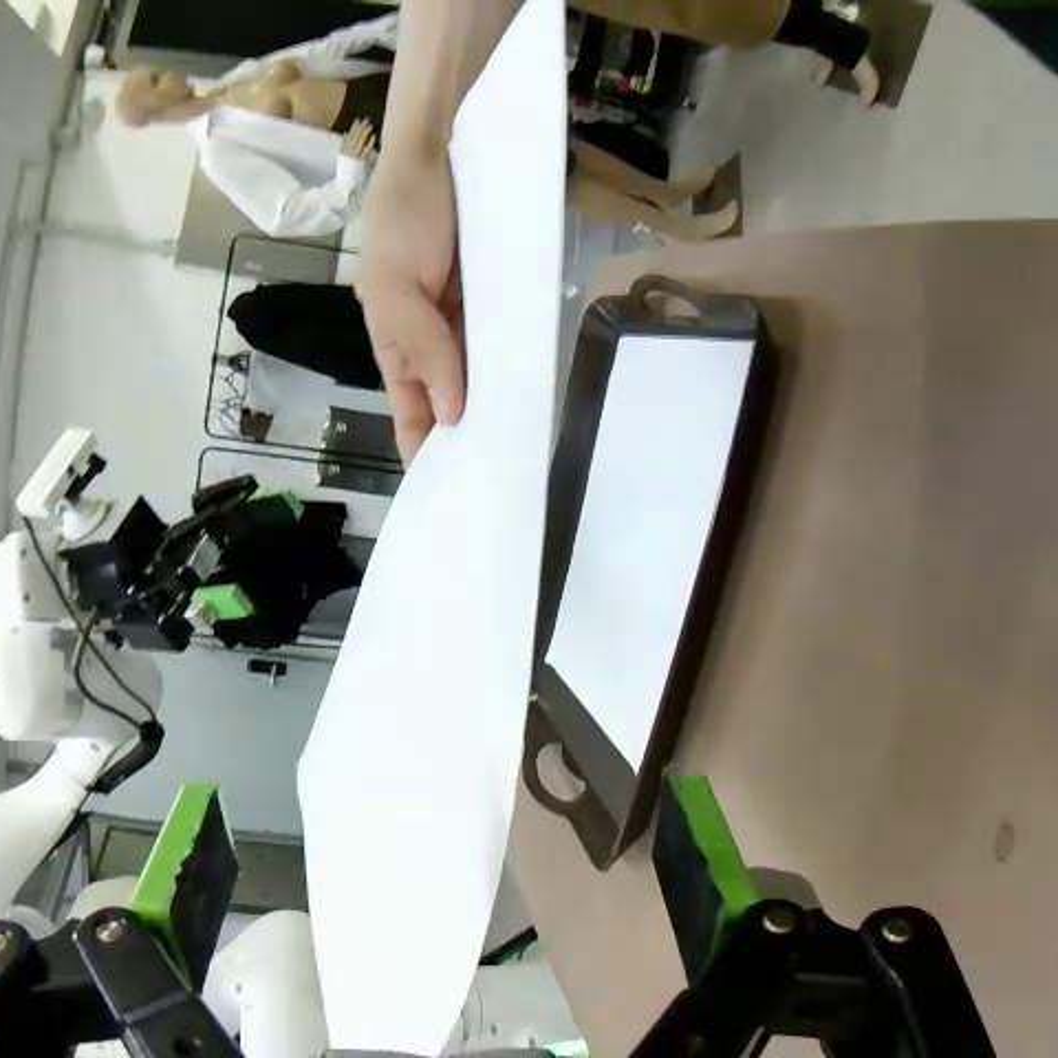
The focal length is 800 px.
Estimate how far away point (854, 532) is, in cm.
35.9
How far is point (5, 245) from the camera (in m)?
3.45
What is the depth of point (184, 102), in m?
1.79
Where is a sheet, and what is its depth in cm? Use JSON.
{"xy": [675, 395], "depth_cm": 54.4}
